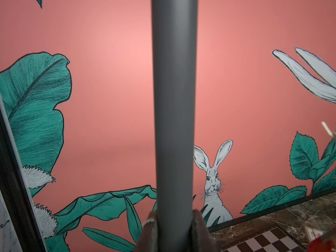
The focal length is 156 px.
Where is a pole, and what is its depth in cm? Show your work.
Position in the image: (174, 114)
Edges: (154, 133), (194, 133)
Size in the image = 194 − 154 = 40 px
Physical size ≈ 1.7 cm
Depth = focal length × physical size / size in the image = 156 × 1.7 / 40 = 6.6 cm
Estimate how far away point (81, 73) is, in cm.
38.2
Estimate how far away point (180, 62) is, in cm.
5.9
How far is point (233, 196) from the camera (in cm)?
58.6
